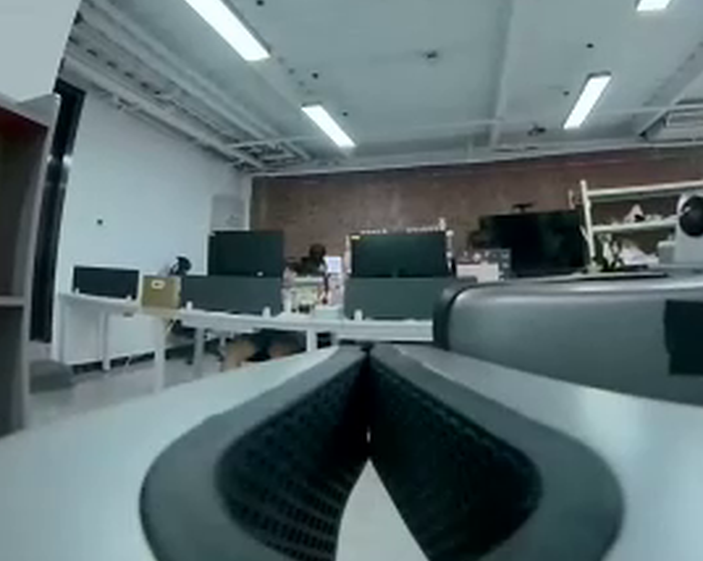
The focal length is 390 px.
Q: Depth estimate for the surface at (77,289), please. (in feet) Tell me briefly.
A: Maybe 11 ft.
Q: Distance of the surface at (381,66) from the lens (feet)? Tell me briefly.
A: That's 11 ft.
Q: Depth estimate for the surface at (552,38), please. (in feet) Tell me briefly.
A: 9 ft, roughly.
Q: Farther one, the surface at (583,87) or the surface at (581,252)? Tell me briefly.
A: The surface at (581,252).
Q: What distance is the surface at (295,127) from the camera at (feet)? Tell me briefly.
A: It's 15 ft away.
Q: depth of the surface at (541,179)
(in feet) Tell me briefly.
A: The depth is 15 ft.
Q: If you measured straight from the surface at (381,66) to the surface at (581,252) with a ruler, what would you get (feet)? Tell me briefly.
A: About 11 ft apart.
